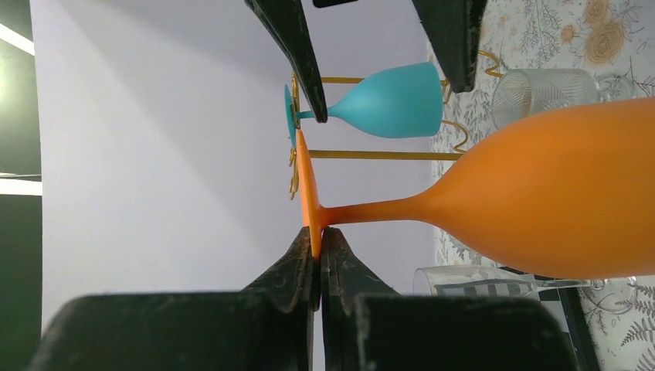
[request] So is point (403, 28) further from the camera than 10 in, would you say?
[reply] Yes.
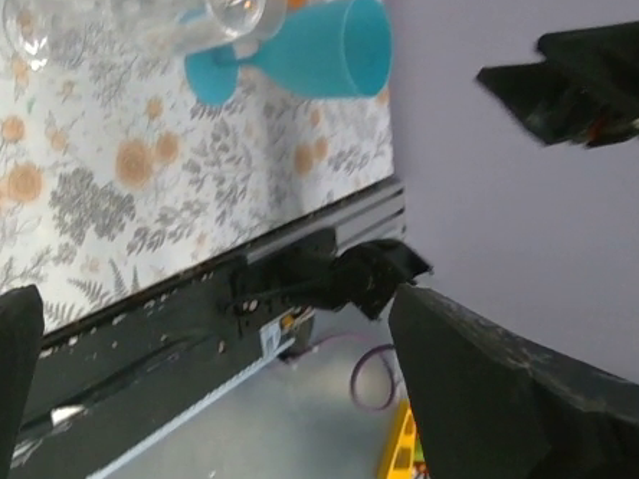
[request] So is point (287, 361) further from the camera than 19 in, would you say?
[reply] Yes.
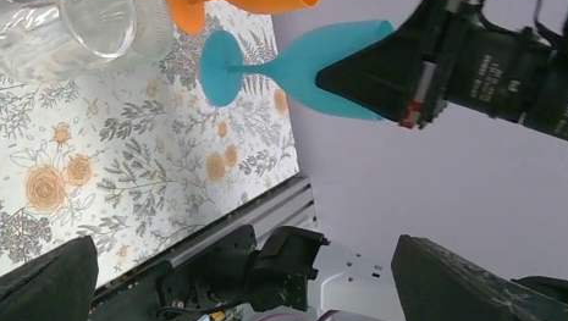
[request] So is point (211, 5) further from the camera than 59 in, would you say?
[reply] No.
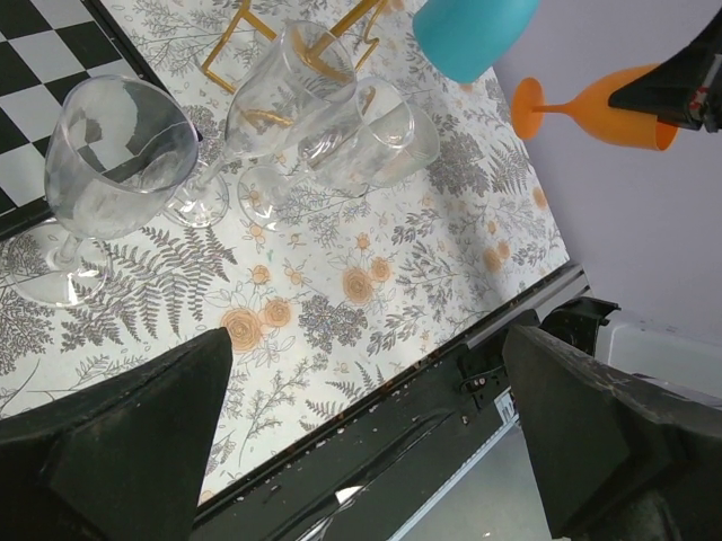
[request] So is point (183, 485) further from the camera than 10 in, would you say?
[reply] No.
